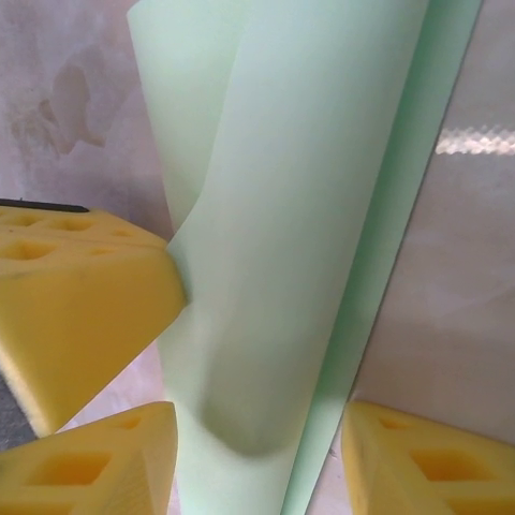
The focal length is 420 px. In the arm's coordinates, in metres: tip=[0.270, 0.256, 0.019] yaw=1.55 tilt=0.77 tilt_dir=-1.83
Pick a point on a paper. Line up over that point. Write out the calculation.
Paper: pixel (302, 204)
Going straight down, the gripper lands at: (270, 415)
Error right in the image ≈ 0.009 m
Error up in the image ≈ 0.048 m
Image right, in the arm's axes = (cos(yaw), sin(yaw)) = (cos(1.55), sin(1.55)) = (0.021, 1.000)
Image up, in the arm's axes = (-sin(yaw), cos(yaw)) = (-1.000, 0.021)
Move = error right * image right + error up * image up = 0.009 * (0.021, 1.000) + 0.048 * (-1.000, 0.021) = (-0.048, 0.010) m
New position = tip + move = (0.270, 0.256) + (-0.048, 0.010) = (0.222, 0.266) m
Distance to move = sqrt((-0.048)^2 + 0.010^2) = 0.049 m
Lined up already (within 0.02 m)? 0.049 >= 0.02, so no
